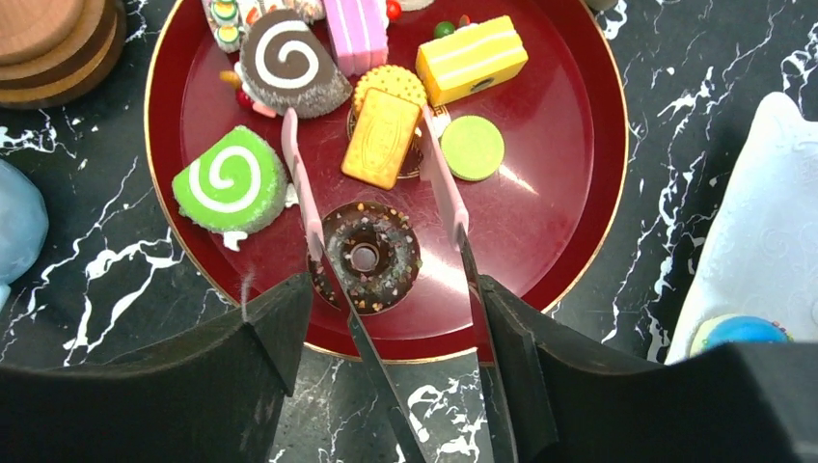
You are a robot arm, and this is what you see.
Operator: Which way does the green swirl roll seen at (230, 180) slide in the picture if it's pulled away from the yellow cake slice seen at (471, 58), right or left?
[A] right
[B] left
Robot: B
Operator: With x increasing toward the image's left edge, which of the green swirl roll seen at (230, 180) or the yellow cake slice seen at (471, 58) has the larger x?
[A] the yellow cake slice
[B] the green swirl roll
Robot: B
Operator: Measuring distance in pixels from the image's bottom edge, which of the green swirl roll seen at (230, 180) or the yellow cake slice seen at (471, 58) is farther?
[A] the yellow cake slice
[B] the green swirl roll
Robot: A
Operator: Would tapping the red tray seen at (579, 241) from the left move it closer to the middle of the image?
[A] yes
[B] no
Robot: B
